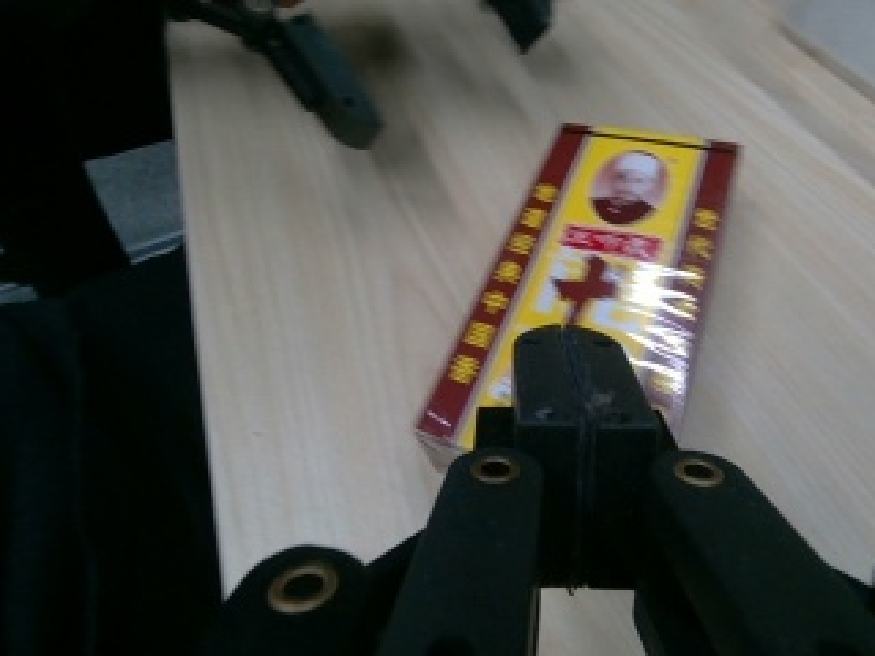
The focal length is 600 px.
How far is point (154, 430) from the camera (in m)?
0.247
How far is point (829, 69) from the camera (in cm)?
23.7
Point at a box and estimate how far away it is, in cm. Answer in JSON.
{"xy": [605, 261], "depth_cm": 16.3}
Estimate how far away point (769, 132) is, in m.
0.220
